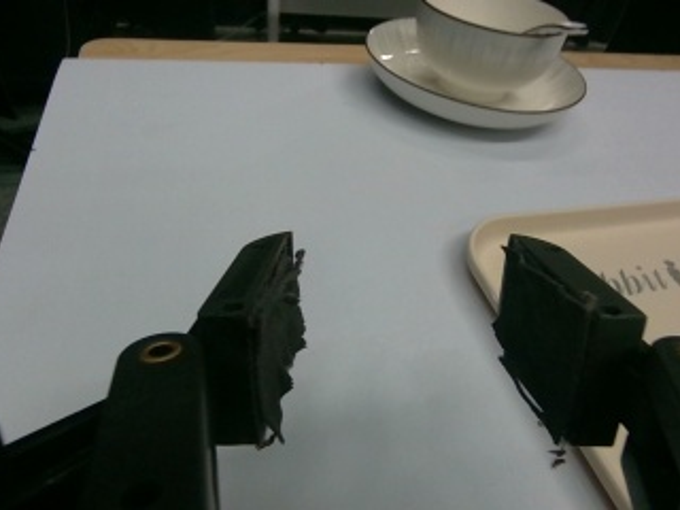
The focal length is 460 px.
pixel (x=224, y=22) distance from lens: 74 inches
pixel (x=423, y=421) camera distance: 7 inches
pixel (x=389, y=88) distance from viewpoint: 14 inches
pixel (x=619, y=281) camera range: 9 inches
